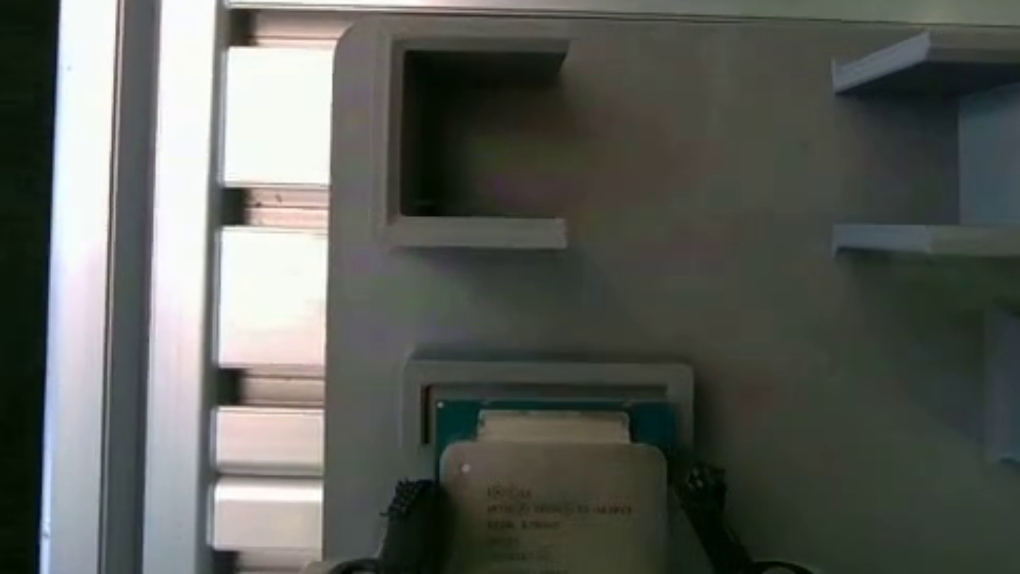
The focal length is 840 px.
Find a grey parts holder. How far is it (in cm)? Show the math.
Location: (1016, 120)
Edges: (975, 38), (975, 255)
Size in the image = 255 - 38 = 217 px
Actual size ≈ 3.7 cm
Depth = focal length · actual size / size in the image = 840 · 3.7 / 217 = 14.3 cm
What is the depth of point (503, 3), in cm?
18.6
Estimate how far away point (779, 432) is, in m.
0.178
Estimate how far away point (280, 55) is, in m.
0.185
